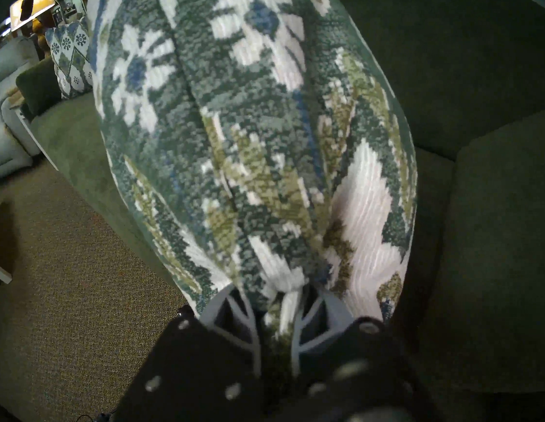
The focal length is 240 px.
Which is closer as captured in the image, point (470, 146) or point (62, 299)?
point (470, 146)

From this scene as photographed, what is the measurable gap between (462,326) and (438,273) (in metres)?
0.091

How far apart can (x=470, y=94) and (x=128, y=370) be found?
1295 millimetres

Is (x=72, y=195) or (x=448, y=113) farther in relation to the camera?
(x=72, y=195)

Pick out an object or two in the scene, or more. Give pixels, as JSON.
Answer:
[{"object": "fabric", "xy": [254, 143]}]

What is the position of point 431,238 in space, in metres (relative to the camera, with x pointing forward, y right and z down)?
(0.374, 0.268, 0.046)

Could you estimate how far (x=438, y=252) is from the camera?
0.320m

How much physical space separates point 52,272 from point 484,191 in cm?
162.8

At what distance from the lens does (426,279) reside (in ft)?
1.071

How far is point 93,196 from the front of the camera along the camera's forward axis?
23.04 inches

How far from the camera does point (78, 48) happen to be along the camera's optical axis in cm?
85.5

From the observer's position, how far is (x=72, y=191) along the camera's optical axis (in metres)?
1.376

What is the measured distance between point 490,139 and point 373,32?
0.347 metres

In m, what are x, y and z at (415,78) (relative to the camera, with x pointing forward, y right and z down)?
(0.472, 0.316, -0.294)

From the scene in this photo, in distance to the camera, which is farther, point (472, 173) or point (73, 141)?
point (73, 141)

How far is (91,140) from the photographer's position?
2.310 ft

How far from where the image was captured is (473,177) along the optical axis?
336mm

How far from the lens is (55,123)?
2.899 feet
